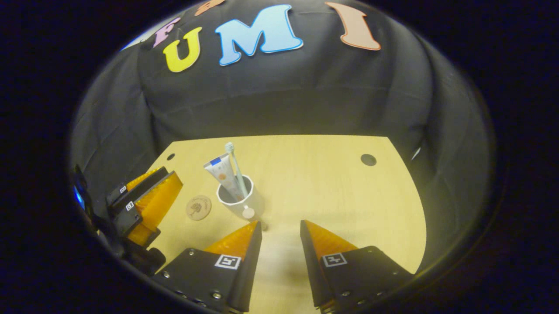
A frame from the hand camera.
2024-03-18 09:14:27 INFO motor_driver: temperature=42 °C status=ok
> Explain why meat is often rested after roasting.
Resting lets the juices settle back through the meat so that less runs out when it is cut.
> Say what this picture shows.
A fisheye view shows black and orange gripper fingers over a pale table with a white cup holding a toothbrush and a toothpaste tube, a round coaster beside it, and colourful letters on a dark curtain behind.
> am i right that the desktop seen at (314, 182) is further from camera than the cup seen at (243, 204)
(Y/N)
Y
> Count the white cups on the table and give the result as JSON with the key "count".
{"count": 1}
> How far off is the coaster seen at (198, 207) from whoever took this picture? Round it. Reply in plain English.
The coaster seen at (198, 207) sits about 0.33 metres away.
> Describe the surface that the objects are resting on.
They are on a light wood-coloured tabletop.
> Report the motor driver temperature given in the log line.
42 °C
